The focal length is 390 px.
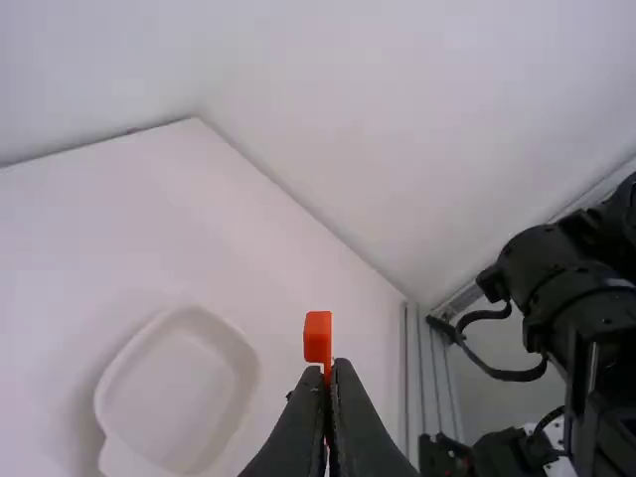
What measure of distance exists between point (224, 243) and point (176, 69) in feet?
1.091

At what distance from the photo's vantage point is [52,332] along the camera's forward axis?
37.9 cm

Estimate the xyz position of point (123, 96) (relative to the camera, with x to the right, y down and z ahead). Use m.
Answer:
(-0.325, -0.233, 0.616)

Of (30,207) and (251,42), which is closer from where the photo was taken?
(30,207)

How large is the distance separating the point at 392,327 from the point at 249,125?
57.5 centimetres

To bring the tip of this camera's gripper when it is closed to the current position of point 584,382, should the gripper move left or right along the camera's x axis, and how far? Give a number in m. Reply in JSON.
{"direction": "right", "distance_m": 0.115}

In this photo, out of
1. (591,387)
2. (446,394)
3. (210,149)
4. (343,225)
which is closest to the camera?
(591,387)

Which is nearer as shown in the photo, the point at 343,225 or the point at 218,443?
the point at 218,443

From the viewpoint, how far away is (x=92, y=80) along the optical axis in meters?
0.523

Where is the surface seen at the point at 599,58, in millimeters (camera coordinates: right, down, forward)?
(531, -358, 747)

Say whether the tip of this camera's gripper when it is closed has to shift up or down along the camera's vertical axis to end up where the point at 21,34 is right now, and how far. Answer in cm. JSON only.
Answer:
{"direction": "up", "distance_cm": 24.2}

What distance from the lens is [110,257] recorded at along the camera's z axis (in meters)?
0.485

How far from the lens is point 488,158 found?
0.857m

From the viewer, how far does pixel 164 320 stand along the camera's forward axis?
0.437 m

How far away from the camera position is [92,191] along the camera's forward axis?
541 millimetres

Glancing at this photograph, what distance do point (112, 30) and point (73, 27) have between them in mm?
64

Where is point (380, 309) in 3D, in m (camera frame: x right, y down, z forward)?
(0.121, 0.151, 0.876)

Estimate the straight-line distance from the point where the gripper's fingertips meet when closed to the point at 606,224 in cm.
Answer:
21.7

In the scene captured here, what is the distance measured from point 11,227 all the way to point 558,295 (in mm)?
524

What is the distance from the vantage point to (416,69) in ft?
2.663

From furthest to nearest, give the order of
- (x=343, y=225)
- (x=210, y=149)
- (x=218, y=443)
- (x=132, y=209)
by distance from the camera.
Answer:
(x=343, y=225)
(x=210, y=149)
(x=132, y=209)
(x=218, y=443)

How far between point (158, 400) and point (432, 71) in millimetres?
774

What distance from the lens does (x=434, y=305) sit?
3.259ft

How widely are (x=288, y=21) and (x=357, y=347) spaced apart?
685 mm

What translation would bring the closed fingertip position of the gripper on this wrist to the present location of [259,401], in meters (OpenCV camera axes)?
(-0.085, 0.167, 0.393)

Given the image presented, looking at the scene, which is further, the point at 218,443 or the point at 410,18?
the point at 410,18

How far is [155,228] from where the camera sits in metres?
0.577
